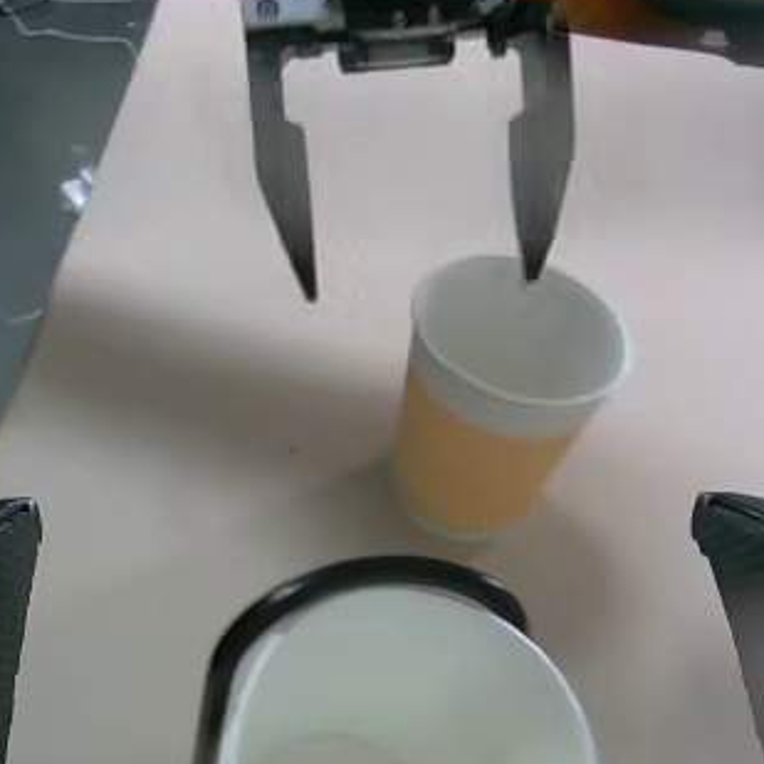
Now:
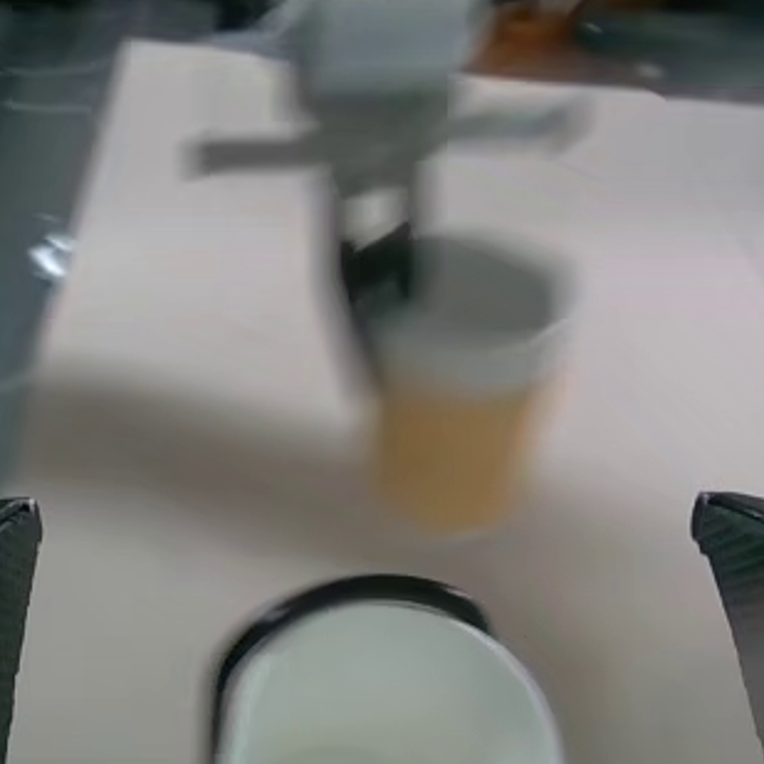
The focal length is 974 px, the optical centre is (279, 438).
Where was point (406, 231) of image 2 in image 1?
moved
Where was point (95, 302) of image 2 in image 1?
[121, 238]
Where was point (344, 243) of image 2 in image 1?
moved
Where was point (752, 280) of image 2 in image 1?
out of view
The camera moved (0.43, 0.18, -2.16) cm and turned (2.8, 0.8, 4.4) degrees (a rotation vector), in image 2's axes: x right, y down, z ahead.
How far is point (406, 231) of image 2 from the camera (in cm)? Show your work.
Same point in image 1: it moved, so can't triangulate
Depth ≈ 30.6 cm
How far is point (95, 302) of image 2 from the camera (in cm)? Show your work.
Same point in image 1: (121, 238)
Lens distortion: small
With the camera's turn undone = (121, 238) rotated by (-2.8, -0.8, -4.4) degrees = (95, 300)
Shift in y = 300 - 302 = -2 px, too small to triangulate
Depth ≈ 48.1 cm
